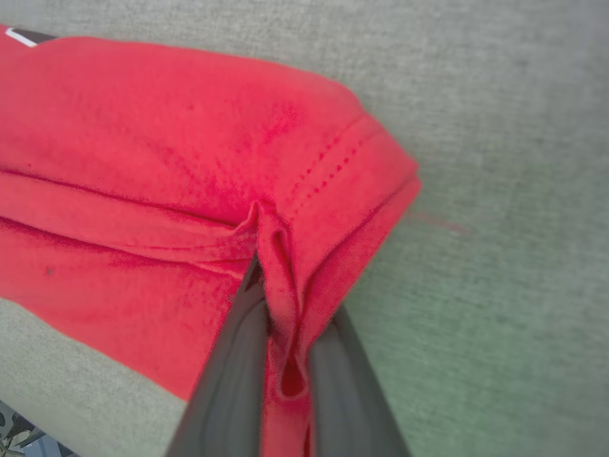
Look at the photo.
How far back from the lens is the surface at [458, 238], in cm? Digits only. 9.0
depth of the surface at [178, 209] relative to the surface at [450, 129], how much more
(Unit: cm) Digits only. 2.2
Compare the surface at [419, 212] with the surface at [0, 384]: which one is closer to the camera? surface at [419, 212]
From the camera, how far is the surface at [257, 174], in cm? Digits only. 9.7
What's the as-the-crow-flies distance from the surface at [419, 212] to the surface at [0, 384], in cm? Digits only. 25.1
